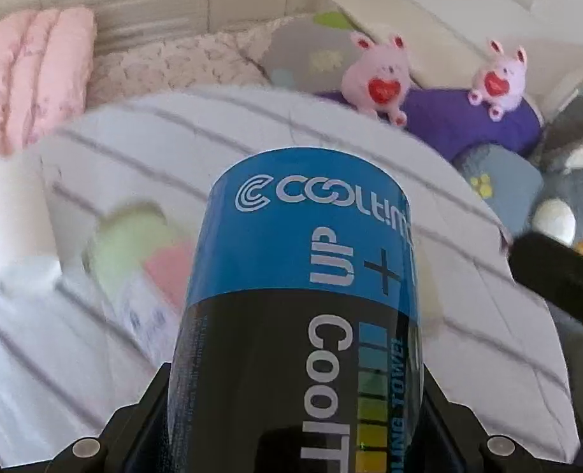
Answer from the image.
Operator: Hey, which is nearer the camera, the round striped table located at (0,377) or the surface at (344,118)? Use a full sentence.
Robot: Out of the round striped table located at (0,377) and the surface at (344,118), closest to the camera is the round striped table located at (0,377).
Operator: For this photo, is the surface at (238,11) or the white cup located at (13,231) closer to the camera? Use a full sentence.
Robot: Of the surface at (238,11) and the white cup located at (13,231), the one in front from the camera's view is the white cup located at (13,231).
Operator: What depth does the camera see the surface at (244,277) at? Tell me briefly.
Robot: The surface at (244,277) is at a depth of 8.2 cm.
